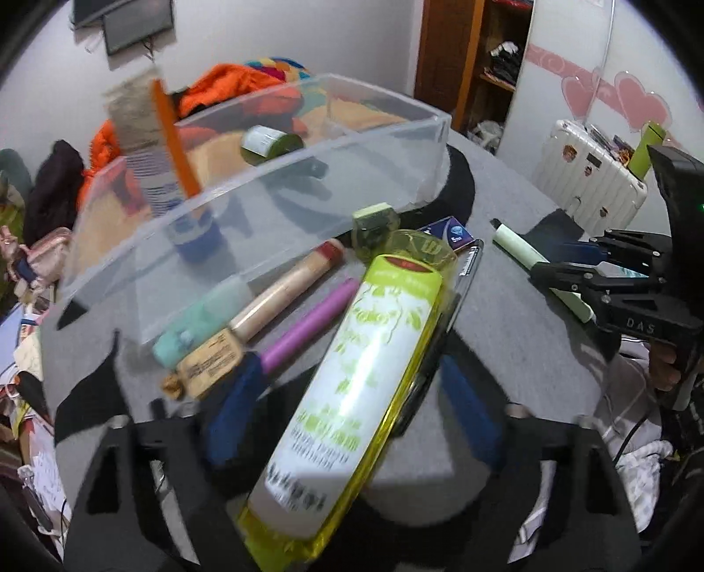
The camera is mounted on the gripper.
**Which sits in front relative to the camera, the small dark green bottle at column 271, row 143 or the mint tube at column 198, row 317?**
The nearer one is the mint tube.

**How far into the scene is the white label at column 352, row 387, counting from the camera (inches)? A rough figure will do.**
4 in or so.

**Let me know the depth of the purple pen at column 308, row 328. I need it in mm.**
It's roughly 142 mm from the lens.

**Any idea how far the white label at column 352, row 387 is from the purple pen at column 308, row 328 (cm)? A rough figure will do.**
5 cm

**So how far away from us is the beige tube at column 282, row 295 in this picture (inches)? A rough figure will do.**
I'd say 6 in.

